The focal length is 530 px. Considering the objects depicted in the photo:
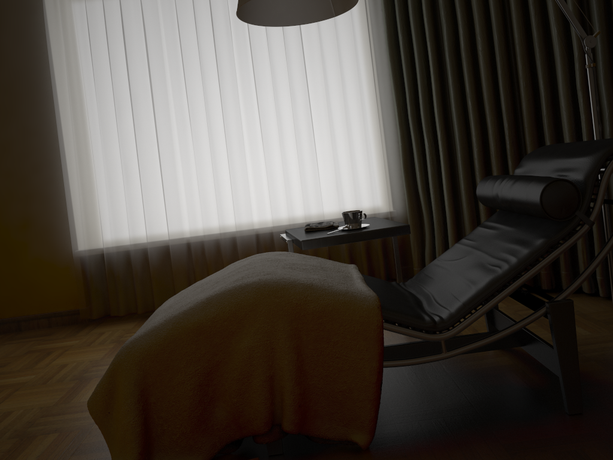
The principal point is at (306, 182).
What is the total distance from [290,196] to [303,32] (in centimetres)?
106

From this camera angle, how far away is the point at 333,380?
154 cm

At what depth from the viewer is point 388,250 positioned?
344 centimetres

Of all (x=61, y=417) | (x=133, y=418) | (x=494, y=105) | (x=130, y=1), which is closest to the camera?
(x=133, y=418)

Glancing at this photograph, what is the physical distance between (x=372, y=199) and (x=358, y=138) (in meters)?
0.41

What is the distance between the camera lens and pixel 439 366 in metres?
2.05

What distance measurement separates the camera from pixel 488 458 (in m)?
1.40

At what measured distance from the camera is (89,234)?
11.0 ft

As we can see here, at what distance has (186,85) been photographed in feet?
11.0

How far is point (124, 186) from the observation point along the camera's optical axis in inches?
131

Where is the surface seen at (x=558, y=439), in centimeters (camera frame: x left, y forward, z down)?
(-69, 145, 71)

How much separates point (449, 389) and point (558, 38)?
1.81 meters

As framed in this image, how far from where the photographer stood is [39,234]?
3439 mm

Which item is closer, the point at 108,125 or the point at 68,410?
the point at 68,410

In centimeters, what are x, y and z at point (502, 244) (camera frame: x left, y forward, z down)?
(-67, 180, 21)

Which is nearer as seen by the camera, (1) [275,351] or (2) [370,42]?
(1) [275,351]

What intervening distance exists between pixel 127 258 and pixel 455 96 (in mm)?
2250

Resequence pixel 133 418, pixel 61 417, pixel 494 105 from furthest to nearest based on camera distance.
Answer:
pixel 494 105, pixel 61 417, pixel 133 418

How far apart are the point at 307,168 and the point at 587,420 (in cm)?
217

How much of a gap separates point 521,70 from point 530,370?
61.8 inches

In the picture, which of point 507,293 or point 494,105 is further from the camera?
point 494,105

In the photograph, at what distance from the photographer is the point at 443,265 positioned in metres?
2.01

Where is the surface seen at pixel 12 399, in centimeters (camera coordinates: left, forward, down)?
(125, 225, 93)
